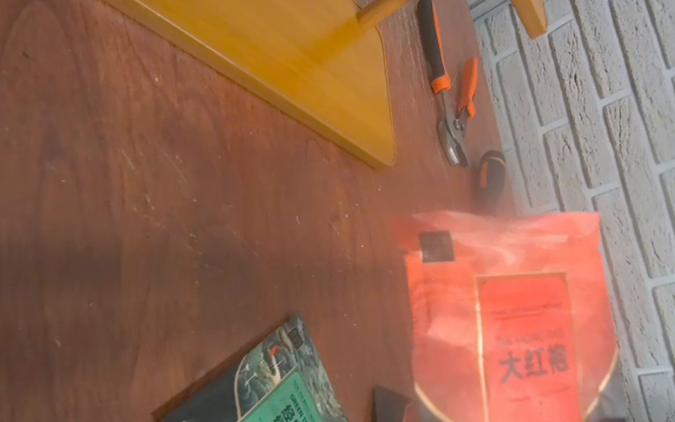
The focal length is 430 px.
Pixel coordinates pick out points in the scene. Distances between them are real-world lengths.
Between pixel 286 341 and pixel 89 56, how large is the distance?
0.14 meters

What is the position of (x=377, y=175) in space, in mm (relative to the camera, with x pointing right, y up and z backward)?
(33, 25, -344)

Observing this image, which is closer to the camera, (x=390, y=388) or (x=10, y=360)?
(x=10, y=360)

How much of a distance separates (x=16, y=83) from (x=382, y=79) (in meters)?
0.26

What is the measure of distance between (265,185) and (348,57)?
143 millimetres

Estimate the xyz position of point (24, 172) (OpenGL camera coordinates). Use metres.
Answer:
(-0.107, 0.011, -0.169)

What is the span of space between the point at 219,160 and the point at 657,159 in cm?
62.6

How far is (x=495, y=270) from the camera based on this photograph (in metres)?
0.13

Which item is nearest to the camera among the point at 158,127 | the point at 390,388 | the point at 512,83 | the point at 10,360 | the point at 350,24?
the point at 10,360

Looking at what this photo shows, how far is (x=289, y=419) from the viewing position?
20.7cm

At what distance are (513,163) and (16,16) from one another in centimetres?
67.5

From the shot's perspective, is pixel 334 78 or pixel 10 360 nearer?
pixel 10 360

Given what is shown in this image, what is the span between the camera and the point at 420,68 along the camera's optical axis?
1.562 ft

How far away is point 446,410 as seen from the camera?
11.5 centimetres

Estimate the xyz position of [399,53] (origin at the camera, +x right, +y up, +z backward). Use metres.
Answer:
(0.064, 0.144, -0.444)

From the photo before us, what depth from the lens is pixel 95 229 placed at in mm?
179

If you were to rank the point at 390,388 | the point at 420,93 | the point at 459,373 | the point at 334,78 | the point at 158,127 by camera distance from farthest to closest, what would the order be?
1. the point at 420,93
2. the point at 334,78
3. the point at 390,388
4. the point at 158,127
5. the point at 459,373

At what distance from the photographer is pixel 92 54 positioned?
0.20 m

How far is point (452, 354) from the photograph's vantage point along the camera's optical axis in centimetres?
11.9

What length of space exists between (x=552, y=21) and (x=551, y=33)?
0.059ft

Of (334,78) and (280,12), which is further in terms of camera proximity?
(334,78)

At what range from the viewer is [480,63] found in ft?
2.27

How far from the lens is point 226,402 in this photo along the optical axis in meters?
0.19
